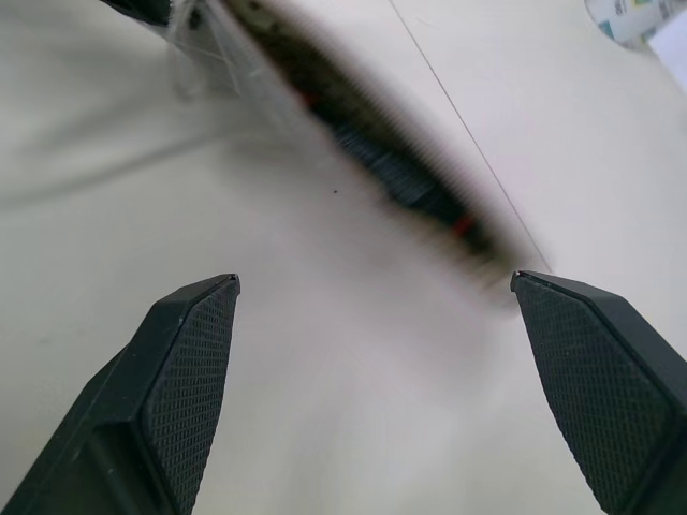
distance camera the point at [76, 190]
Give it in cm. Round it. 19
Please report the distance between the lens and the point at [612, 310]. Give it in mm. 72
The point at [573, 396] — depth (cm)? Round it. 8
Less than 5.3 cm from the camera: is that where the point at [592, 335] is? No
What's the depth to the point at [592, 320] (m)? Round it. 0.07
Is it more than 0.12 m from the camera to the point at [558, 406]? No
